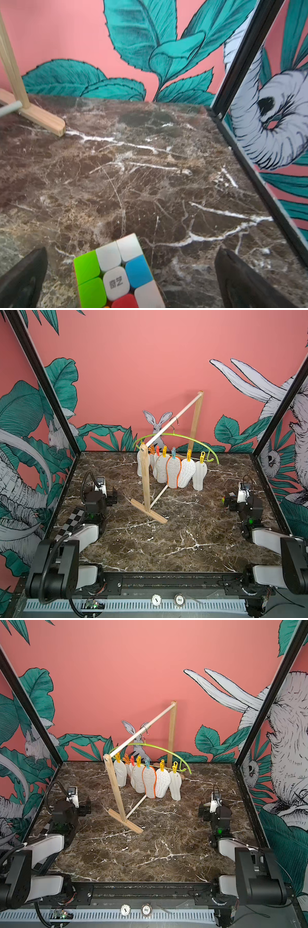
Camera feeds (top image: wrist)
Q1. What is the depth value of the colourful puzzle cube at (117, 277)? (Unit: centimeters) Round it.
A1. Around 13 centimeters.

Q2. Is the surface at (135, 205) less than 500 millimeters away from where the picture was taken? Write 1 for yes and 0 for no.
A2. 1

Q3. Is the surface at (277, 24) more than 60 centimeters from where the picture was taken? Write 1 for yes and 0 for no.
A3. 0

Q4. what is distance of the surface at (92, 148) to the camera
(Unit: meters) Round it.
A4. Around 0.30 meters.

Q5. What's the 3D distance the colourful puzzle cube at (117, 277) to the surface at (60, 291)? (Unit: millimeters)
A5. Around 79 millimeters.

